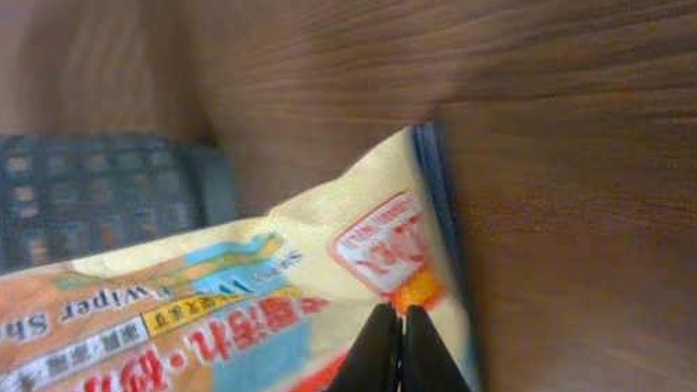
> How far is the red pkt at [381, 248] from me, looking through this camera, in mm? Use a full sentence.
The picture puts the red pkt at [381, 248] at a depth of 157 millimetres.
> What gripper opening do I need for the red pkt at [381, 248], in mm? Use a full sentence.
The span of the red pkt at [381, 248] from edge to edge is 30 millimetres.
